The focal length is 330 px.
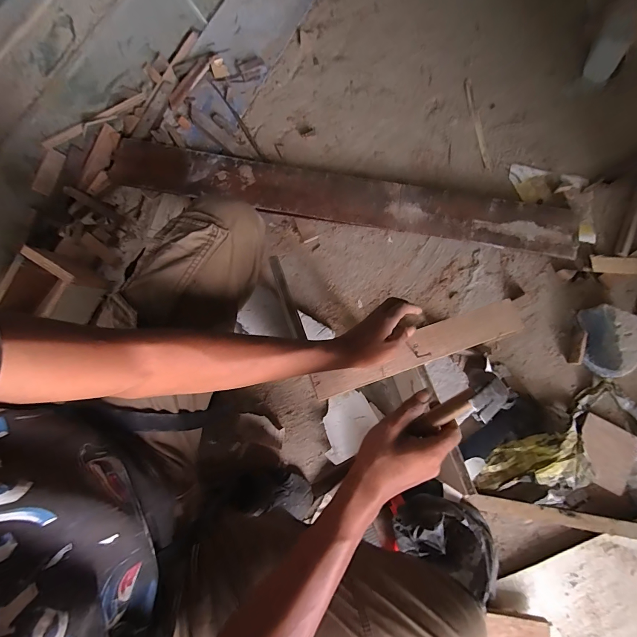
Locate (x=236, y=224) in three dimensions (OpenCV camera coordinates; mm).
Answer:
(-122, -139, 487)

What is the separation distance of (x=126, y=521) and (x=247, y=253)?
353 millimetres

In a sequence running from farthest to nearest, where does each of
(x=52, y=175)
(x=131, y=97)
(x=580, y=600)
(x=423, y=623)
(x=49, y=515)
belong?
1. (x=131, y=97)
2. (x=52, y=175)
3. (x=580, y=600)
4. (x=423, y=623)
5. (x=49, y=515)

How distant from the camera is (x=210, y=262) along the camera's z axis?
0.458 m

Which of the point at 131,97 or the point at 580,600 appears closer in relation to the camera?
the point at 580,600

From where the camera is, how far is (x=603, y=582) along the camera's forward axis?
0.623m

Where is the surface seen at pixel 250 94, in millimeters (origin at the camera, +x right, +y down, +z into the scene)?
(-177, -586, 860)

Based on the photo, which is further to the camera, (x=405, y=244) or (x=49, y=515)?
(x=405, y=244)

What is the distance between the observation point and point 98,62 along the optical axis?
2.483 feet

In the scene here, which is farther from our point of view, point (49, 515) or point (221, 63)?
point (221, 63)

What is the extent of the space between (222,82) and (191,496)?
955 millimetres

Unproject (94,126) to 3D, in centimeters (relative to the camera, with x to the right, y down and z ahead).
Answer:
(-50.9, -43.7, 74.6)

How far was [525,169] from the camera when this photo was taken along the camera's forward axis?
0.824m

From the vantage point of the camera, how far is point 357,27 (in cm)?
93.1

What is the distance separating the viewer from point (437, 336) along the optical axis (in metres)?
0.508

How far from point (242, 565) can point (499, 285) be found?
0.734 metres

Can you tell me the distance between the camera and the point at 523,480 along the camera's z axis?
0.644 metres

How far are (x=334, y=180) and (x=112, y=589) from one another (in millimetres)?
761

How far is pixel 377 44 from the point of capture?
91.4cm

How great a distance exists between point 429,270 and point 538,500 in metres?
0.512

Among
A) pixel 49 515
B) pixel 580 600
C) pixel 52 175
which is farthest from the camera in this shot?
pixel 52 175

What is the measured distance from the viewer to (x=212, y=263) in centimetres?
46.0

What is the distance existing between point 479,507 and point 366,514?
0.445m
